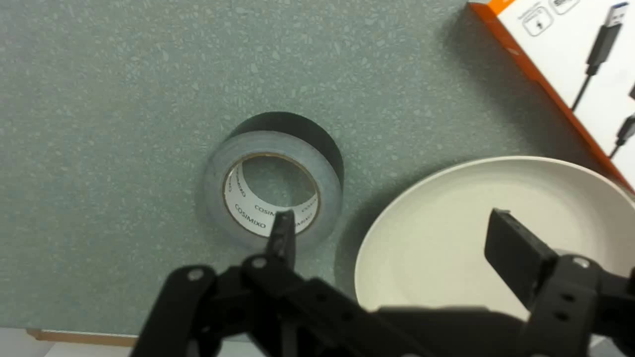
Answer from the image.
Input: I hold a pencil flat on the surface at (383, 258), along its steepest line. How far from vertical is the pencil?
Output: 62°
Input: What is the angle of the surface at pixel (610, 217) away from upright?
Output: 43°
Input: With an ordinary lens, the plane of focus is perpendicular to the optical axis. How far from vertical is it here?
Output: 63°
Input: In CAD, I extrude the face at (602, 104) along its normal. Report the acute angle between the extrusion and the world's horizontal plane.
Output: 89°
